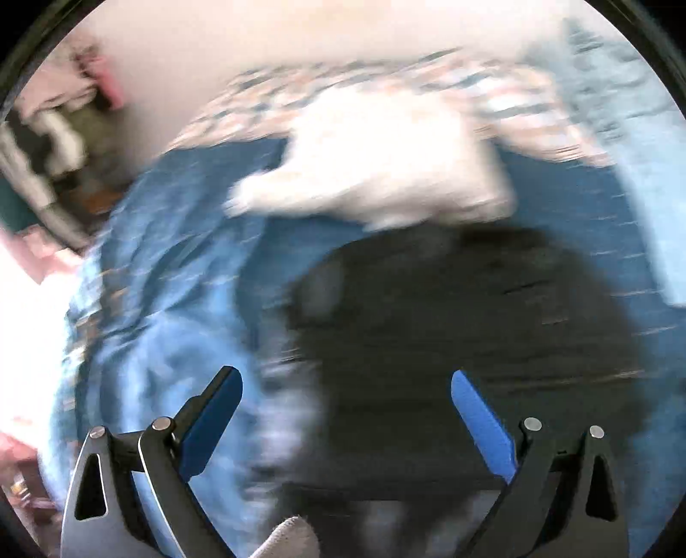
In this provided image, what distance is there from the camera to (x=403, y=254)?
28.4 cm

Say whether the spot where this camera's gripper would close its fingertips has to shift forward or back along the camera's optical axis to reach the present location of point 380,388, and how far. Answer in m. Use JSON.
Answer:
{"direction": "forward", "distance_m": 0.097}

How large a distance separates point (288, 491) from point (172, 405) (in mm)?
164

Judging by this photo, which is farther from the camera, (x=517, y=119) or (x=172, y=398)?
(x=517, y=119)

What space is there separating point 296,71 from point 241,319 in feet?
2.77

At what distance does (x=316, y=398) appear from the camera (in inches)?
8.96

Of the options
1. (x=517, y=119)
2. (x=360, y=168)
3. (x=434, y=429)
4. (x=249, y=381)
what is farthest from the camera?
(x=517, y=119)

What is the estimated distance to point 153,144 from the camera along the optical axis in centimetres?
100.2

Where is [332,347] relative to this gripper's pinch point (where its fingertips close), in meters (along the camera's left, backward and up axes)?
(0.013, -0.115, -0.019)

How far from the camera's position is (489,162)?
1.155 feet

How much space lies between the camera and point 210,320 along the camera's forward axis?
276 millimetres

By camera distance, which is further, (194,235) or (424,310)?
(194,235)

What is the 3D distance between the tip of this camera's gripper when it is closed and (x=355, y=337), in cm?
12.1

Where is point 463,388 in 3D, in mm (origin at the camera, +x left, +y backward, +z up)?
(-48, -95, -40)

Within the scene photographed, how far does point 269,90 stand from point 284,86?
0.04m

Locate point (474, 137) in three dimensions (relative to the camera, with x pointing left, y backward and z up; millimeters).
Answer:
(-182, -295, 219)

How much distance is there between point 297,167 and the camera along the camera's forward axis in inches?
12.64

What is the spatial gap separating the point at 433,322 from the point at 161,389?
322mm

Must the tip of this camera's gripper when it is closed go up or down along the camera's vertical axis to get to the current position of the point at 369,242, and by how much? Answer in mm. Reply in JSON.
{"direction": "up", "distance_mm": 90}

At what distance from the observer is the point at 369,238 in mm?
298

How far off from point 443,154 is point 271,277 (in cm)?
26.1

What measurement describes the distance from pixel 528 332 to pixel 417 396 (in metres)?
0.14

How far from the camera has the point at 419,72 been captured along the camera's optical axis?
0.54 meters

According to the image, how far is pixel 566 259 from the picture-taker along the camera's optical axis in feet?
0.85

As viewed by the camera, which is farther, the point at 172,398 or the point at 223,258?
the point at 223,258

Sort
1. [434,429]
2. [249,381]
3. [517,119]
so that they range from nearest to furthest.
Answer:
[434,429]
[249,381]
[517,119]

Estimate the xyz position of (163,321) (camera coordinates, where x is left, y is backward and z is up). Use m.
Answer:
(0.243, -0.284, -0.040)
